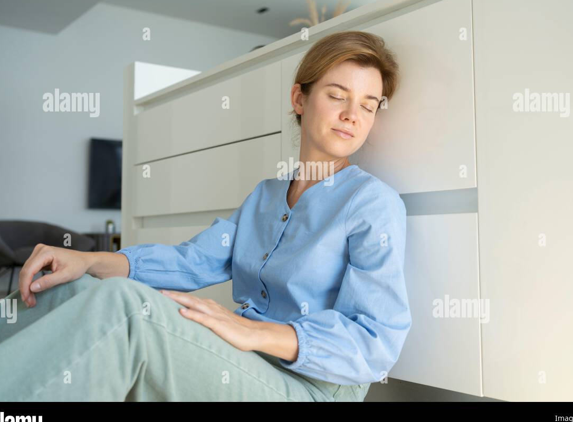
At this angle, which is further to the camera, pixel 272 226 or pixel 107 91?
pixel 107 91

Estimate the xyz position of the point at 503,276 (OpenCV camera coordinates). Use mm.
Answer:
(466, 141, 1354)

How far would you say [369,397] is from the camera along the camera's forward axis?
1.94 meters

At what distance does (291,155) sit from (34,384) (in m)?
1.26

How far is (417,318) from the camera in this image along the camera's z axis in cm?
153

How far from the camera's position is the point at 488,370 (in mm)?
1380

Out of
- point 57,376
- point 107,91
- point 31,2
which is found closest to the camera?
point 57,376

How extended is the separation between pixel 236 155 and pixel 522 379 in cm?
136

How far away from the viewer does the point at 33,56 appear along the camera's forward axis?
22.7 feet

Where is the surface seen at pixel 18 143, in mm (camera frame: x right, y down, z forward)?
(-2837, -712, 6804)

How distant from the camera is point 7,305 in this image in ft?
4.33

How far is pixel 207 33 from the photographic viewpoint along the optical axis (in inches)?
316

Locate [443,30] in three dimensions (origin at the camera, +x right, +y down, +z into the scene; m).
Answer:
(0.38, -0.44, 1.52)

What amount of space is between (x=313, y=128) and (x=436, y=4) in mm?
435

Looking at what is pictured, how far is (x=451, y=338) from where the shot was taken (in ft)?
4.77

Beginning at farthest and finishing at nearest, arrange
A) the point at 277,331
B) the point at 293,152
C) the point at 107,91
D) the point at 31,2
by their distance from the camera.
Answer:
the point at 107,91
the point at 31,2
the point at 293,152
the point at 277,331

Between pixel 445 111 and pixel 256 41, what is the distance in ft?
23.9

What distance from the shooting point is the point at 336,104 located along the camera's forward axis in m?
1.52

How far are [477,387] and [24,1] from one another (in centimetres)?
591

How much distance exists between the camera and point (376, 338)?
1.19 m

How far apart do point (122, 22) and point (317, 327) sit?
7.06 m

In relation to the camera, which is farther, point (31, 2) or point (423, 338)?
point (31, 2)

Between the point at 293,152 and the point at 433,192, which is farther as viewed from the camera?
the point at 293,152
